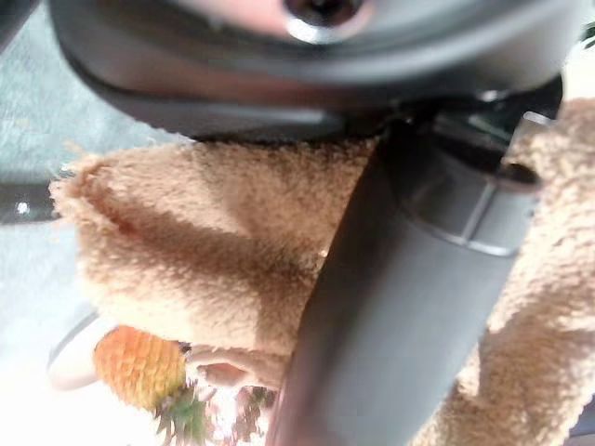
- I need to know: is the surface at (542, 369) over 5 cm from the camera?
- yes
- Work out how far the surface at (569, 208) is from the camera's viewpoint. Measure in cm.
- 7.0 cm, roughly.
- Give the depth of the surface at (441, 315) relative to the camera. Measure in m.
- 0.061 m, roughly.
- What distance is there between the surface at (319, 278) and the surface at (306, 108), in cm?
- Around 4.0 cm.
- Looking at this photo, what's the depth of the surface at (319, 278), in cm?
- The depth is 7.2 cm.
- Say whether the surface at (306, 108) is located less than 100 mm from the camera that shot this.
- yes
